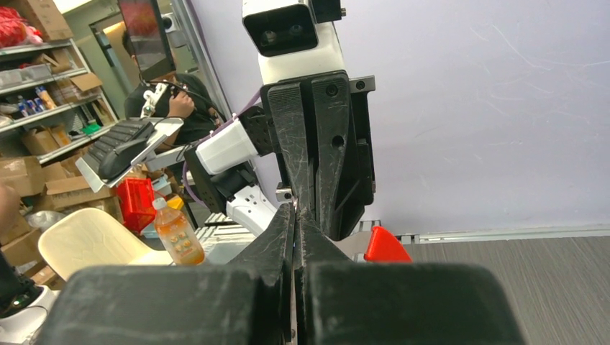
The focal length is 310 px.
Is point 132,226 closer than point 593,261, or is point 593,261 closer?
point 593,261

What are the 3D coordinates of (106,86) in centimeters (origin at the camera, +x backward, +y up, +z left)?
(-373.9, 109.0, 235.9)

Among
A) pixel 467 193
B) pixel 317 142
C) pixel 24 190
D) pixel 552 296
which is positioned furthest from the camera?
pixel 24 190

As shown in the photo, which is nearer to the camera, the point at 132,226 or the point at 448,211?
the point at 448,211

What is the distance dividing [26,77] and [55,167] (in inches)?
37.12

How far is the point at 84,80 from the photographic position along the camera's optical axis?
3483 millimetres

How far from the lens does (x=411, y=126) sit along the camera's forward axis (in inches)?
25.65

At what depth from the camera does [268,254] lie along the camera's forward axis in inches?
3.48

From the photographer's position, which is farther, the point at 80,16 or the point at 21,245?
the point at 80,16

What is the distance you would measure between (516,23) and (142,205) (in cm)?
301.7

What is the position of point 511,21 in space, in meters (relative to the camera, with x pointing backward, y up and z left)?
(-0.520, 0.263, -0.355)

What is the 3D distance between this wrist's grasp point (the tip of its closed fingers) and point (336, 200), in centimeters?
5.7

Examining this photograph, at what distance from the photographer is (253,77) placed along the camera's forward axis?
682 millimetres

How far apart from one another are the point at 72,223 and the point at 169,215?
3.674ft

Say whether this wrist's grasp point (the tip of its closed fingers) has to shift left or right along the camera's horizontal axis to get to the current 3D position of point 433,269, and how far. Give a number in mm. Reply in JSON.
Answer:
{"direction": "right", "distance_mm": 18}

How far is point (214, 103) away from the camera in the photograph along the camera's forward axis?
2.342 feet

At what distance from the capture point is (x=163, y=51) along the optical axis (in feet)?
1.783

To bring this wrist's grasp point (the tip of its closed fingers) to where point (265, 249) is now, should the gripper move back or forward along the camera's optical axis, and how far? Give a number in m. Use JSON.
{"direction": "back", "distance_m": 0.058}

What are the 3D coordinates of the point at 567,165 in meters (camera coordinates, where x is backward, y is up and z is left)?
(-0.606, 0.021, -0.524)

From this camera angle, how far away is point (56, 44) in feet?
10.765

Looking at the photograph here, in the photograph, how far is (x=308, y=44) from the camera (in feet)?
0.658

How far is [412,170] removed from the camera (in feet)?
2.289

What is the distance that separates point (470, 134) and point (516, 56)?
15.6 cm

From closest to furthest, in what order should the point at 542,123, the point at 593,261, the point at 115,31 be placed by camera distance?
the point at 593,261, the point at 542,123, the point at 115,31

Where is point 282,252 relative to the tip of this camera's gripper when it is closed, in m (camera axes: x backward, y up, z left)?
(0.060, -0.004, 0.002)

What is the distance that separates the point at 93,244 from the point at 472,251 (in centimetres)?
170.8

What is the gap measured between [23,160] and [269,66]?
131.37 inches
